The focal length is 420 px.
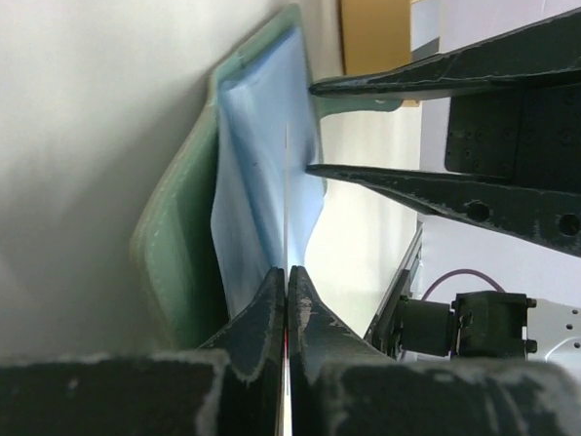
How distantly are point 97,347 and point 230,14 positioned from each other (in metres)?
0.119

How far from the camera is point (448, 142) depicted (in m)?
0.220

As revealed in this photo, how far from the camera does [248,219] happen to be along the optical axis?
158mm

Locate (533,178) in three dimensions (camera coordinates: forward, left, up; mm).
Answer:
(171, -100, 16)

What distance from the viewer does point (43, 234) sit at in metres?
0.091

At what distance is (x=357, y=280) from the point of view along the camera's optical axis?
0.352m

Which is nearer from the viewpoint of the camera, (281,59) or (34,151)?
(34,151)

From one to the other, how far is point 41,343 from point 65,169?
0.129 feet

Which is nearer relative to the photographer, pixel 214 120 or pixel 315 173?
pixel 214 120

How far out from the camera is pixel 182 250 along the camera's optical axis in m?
0.124

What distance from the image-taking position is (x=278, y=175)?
0.172 meters

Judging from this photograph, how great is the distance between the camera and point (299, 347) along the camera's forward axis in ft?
0.259

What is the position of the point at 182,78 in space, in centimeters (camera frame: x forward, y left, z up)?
(13.0, 3.3, 4.3)

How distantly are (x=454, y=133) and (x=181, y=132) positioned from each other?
0.145 meters

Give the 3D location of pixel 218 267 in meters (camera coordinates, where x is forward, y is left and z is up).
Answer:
(0.144, 0.024, -0.017)

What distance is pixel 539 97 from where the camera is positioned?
168 mm

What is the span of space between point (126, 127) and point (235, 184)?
0.156ft

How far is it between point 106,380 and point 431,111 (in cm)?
75.5

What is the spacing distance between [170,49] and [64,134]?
46mm

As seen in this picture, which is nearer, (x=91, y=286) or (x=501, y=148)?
(x=91, y=286)

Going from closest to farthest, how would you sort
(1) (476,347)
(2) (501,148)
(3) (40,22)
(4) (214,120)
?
(3) (40,22), (4) (214,120), (2) (501,148), (1) (476,347)

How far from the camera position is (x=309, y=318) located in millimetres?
96

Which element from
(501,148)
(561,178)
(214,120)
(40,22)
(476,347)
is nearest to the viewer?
(40,22)
